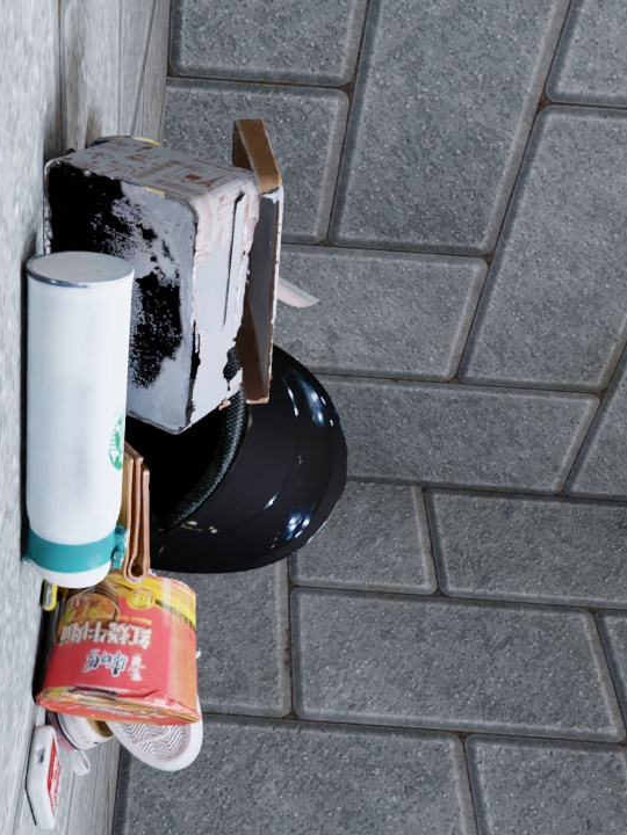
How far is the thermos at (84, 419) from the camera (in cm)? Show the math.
Edges: (80, 252), (76, 588)
Real span across the view ≈ 22.2 cm
Span in the image = √((80 - 76)² + (588 - 252)²) = 336 px
Focal length ≈ 1070 px
Depth = focal length · real span / span in the image = 1070 · 22.2 / 336 = 70.7 cm
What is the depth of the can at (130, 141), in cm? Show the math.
Edges: (92, 141), (163, 194)
Real span across the view ≈ 8.4 cm
Span in the image = √((163 - 92)² + (194 - 141)²) = 89 px
Depth = focal length · real span / span in the image = 1070 · 8.4 / 89 = 101.0 cm
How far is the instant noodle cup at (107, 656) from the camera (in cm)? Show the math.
Edges: (35, 696), (197, 695)
Real span across the view ≈ 13.6 cm
Span in the image = √((197 - 35)² + (696 - 695)²) = 162 px
Depth = focal length · real span / span in the image = 1070 · 13.6 / 162 = 89.8 cm
